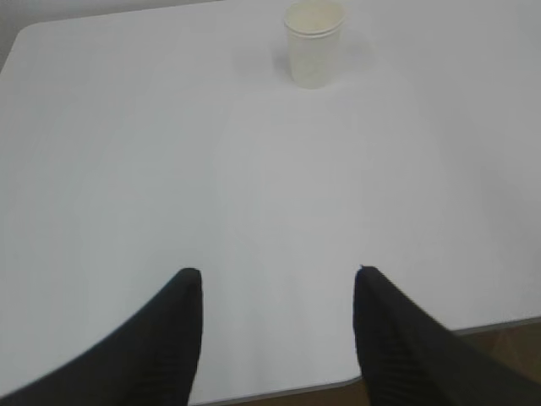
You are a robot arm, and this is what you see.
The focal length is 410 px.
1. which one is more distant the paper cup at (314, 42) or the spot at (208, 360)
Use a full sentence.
Of the paper cup at (314, 42) and the spot at (208, 360), the more remote from the camera is the paper cup at (314, 42).
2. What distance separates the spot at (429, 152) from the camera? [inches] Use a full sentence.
The spot at (429, 152) sits 17.4 inches from the camera.
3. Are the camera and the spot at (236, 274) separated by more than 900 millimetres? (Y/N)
N
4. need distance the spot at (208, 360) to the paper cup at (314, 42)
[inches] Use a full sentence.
A straight line from the spot at (208, 360) to the paper cup at (314, 42) would be 13.4 inches long.
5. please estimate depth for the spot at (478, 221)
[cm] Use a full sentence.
Along the camera's viewing axis, the spot at (478, 221) is 38.7 centimetres out.
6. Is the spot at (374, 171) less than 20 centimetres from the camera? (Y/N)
N
